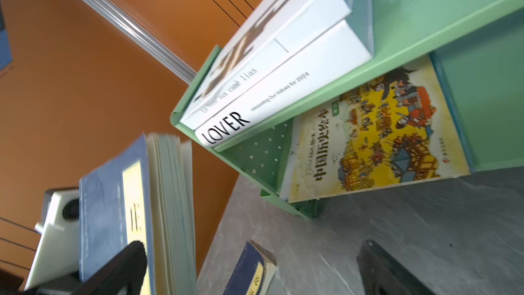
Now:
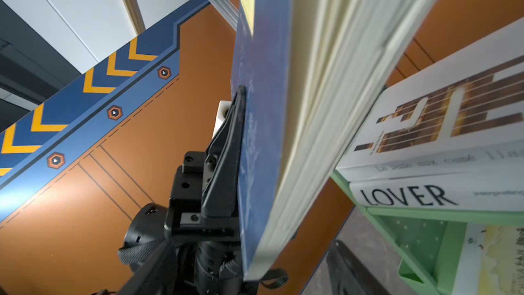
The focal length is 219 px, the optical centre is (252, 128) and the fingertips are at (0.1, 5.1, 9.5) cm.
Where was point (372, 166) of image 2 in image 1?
[199, 109]
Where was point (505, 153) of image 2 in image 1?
[247, 74]
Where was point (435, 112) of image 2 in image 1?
[231, 57]
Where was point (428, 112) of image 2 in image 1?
[229, 59]
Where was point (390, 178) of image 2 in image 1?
[212, 116]
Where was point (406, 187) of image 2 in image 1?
[222, 119]
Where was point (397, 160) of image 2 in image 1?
[209, 99]
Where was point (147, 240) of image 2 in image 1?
out of view
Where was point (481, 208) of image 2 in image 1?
[260, 119]
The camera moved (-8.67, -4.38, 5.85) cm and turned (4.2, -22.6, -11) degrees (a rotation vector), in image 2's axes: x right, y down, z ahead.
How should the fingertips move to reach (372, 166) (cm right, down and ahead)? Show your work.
Same point in image 1: (199, 109)
Lens distortion: small
Corrected for the turn = (199, 109) rotated by (-4.2, 22.6, 11) degrees = (289, 124)
Disparity in x = 289 − 372 = -83 px
Pixels from centre = 289 − 252 = 37 px
Depth = (focal length × move right − pixels from centre × move ahead) / disparity = (219 × (-8.67) − 37 × 5.85) / (-83) = (-1898.73 − 216.45) / (-83) = -2115.18 / (-83) = 25.5 cm
Right of the camera ≈ 14.1 cm
Down from the camera ≈ 4.1 cm
Offset = (right, down, depth) − fingertips = (14.1, 4.1, 25.5) − (0.1, 5.1, 9.5) = (14.0, -1.0, 16.0) cm
Would the fingertips close on that exact spot? no
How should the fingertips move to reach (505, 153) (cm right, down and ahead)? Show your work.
Same point in image 1: (247, 74)
Lens distortion: small
Corrected for the turn = (247, 74) rotated by (-4.2, 22.6, 11) degrees = (346, 96)
Disparity in x = 346 − 505 = -159 px
Pixels from centre = 346 − 252 = 94 px
Depth = (focal length × move right − pixels from centre × move ahead) / disparity = (219 × (-8.67) − 94 × 5.85) / (-159) = (-1898.73 − 549.9) / (-159) = -2448.63 / (-159) = 15.4 cm
Right of the camera = (x − centre x) × depth / focal length = (505 − 252) × 15.4 / 219 = 17.8 cm
Down from the camera = (y − centre y) × depth / focal length = (153 − 128) × 15.4 / 219 = 1.8 cm
Offset = (right, down, depth) − fingertips = (17.8, 1.8, 15.4) − (0.1, 5.1, 9.5) = (17.7, -3.3, 5.9) cm
Would the fingertips close on that exact spot? no
